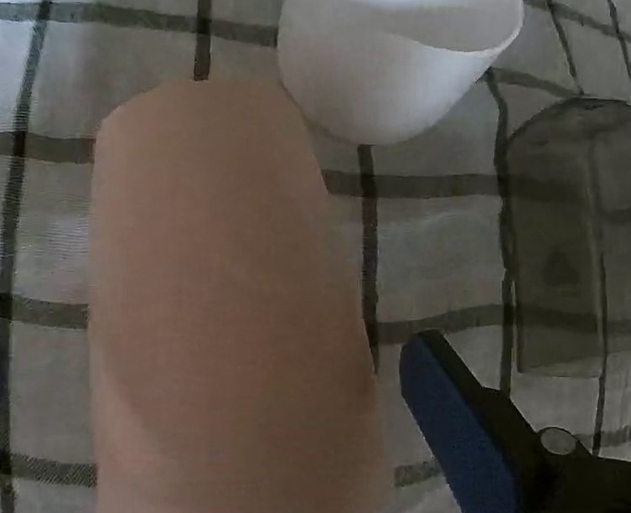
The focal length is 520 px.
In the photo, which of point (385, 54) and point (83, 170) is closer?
point (385, 54)

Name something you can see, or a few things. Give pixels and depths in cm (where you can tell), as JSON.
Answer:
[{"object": "white cup", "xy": [392, 17]}, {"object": "tall pink cup", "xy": [226, 319], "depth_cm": 10.0}]

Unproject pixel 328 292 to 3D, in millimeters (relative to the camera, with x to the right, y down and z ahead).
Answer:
(3, 8, 112)

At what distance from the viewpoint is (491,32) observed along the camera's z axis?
12.9 centimetres

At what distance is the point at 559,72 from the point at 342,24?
0.152 m

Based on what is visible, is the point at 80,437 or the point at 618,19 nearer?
the point at 80,437

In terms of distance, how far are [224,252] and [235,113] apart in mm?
34

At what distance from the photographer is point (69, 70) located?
15.3 centimetres

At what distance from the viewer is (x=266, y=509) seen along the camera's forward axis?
0.091 m

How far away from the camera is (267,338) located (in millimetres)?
101

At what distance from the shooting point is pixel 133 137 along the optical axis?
0.111m

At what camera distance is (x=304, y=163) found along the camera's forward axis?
4.87 inches

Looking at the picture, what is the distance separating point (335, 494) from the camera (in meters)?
0.097

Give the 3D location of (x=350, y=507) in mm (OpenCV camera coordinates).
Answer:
(9, 52, 98)

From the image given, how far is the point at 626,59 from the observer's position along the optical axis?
0.781 ft

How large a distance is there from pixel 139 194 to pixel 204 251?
20 mm

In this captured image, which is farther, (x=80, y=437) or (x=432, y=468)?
(x=432, y=468)
